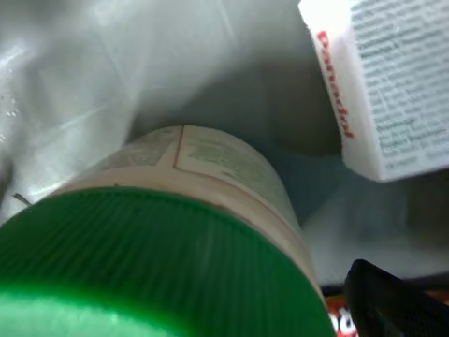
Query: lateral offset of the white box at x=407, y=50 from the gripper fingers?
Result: Right by 0.048 m
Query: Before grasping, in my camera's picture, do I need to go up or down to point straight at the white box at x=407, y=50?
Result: Up
